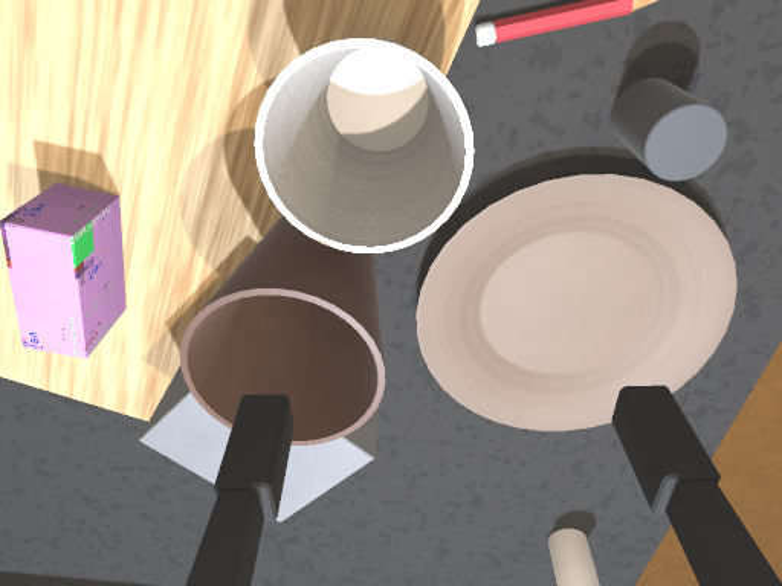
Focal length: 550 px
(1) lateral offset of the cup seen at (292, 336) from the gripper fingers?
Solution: 66mm left
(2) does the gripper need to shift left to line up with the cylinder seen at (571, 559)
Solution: No
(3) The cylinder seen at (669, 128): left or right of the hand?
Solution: Right
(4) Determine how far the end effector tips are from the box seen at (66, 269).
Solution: 251mm
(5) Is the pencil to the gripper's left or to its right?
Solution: Right
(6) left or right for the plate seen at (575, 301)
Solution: Right
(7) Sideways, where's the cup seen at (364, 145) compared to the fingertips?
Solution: 25mm left
